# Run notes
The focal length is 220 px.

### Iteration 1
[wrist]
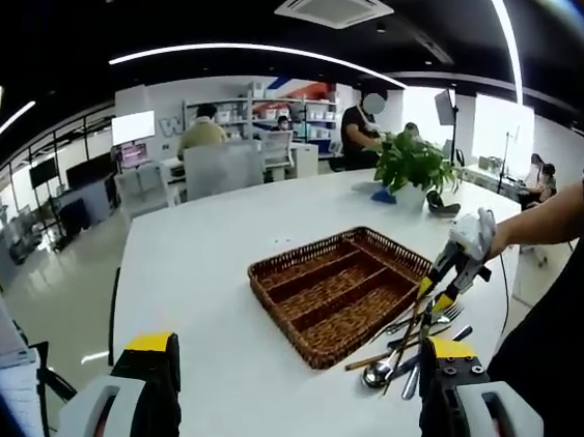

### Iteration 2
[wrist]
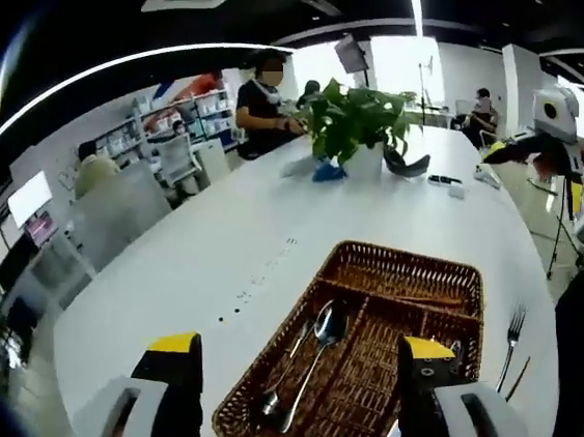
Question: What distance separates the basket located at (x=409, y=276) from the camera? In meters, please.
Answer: 0.32

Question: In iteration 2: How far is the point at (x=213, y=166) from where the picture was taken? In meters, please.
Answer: 2.63

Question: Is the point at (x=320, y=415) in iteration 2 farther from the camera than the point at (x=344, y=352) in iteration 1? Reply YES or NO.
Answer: NO

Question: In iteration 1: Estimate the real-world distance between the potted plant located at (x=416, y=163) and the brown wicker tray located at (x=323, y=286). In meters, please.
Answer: 0.60

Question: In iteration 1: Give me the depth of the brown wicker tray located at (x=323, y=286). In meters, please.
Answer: 0.44

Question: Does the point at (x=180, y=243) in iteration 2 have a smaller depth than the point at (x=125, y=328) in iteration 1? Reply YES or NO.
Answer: NO

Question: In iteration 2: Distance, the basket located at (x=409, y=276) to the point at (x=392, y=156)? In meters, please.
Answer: 0.51

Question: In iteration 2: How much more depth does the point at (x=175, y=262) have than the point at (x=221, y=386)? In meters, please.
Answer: 0.27

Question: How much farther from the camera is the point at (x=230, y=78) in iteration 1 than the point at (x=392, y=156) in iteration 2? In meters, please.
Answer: 3.11

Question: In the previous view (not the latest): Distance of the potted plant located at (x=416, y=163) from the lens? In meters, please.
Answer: 0.71

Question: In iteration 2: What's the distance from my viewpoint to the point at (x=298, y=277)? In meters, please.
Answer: 0.39

